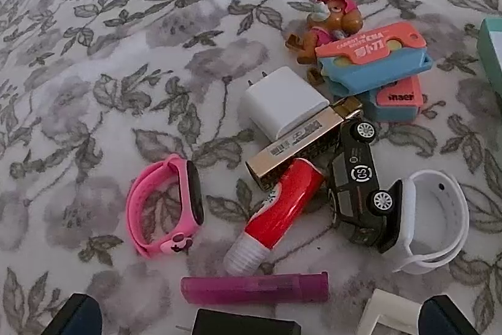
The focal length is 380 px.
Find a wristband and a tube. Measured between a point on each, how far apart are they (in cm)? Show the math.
Wristband: at (158, 174), depth ≈ 24.2 cm
Tube: at (301, 179), depth ≈ 20.7 cm
Offset in the image plane ≈ 8.9 cm
Depth offset = 24.2 − 20.7 = 3.5 cm
Total distance = √(offset in the image plane² + depth offset²) = √(8.9² + 3.5²) = 9.6 cm
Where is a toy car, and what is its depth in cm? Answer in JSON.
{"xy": [362, 209], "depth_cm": 18.4}
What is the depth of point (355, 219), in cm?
18.5
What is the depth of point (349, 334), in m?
0.188
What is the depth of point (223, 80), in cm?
28.3
